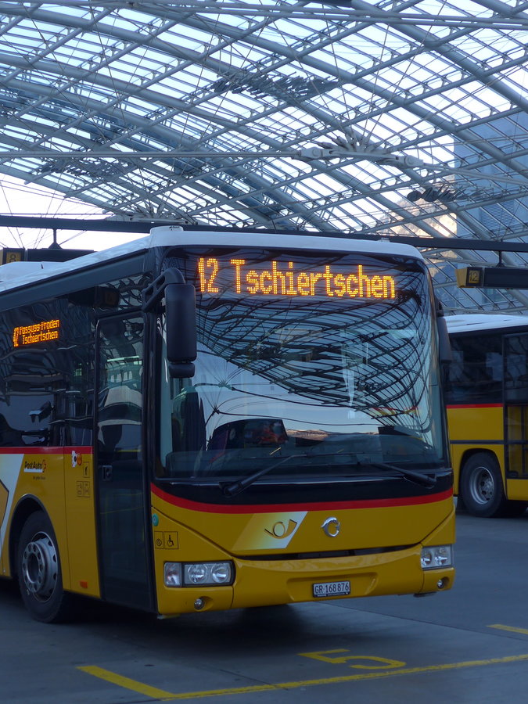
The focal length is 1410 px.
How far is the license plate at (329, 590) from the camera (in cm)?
991.6
